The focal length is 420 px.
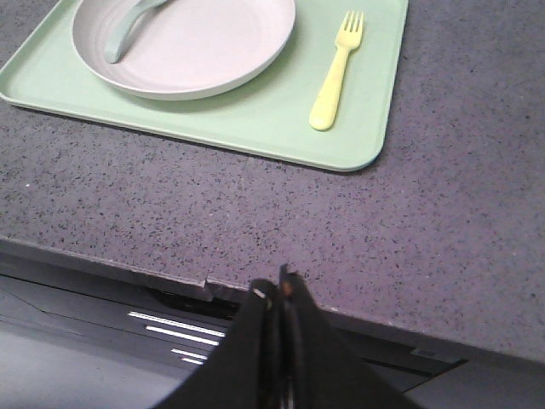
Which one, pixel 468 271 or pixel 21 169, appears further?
pixel 21 169

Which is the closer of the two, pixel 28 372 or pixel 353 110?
pixel 353 110

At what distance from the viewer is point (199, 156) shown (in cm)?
37.1

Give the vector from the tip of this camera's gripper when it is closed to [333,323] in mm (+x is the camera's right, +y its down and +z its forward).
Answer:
(44, 63, 194)

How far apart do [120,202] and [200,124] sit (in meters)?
0.100

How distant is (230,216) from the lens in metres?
0.338

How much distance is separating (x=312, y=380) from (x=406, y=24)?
0.461m

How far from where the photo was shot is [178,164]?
0.367 m

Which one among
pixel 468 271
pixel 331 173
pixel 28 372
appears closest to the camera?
pixel 468 271

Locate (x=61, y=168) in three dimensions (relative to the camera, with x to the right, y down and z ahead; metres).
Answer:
(-0.181, -0.023, 0.369)

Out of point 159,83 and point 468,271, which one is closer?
point 468,271

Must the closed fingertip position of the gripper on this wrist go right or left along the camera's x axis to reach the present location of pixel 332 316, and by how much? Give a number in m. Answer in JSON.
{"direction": "right", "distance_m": 0.042}

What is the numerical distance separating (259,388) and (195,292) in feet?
0.875

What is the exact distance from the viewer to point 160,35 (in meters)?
0.449

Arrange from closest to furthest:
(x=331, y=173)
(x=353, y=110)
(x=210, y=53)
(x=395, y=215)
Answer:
(x=395, y=215) < (x=331, y=173) < (x=353, y=110) < (x=210, y=53)

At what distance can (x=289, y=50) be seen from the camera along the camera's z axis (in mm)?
435

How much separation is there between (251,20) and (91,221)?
0.274m

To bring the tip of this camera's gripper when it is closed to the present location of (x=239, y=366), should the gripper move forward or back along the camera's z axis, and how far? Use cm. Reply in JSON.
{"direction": "back", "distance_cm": 4.4}

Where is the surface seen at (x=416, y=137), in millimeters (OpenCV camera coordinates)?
(130, -50, 373)

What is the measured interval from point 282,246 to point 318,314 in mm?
233

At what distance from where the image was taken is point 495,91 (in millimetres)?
397

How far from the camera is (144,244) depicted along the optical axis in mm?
328

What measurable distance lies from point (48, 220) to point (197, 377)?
1.048 feet

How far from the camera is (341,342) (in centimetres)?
8.1

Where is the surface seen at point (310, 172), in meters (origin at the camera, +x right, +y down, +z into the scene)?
(0.035, -0.019, 0.358)

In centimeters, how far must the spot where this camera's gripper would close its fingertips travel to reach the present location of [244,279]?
19.8

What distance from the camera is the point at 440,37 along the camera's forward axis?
439mm
